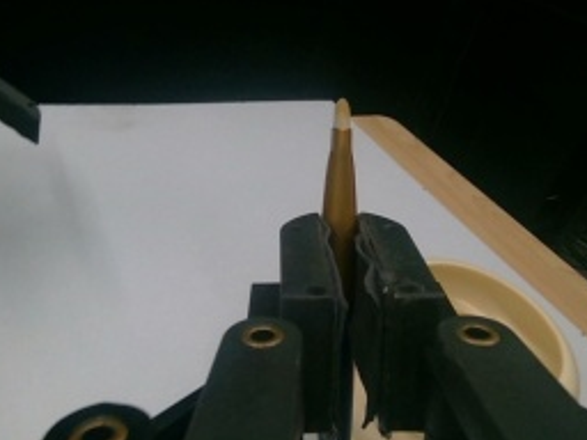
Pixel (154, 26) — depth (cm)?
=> Around 111.2 cm.
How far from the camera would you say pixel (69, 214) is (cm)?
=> Roughly 37.2 cm.
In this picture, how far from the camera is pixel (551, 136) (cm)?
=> I'd say 146.7 cm.
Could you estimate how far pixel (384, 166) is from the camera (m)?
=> Depth: 0.540 m.
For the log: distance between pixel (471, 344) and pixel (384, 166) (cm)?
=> Looks like 48.7 cm.
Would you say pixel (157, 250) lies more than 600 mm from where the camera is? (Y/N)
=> N
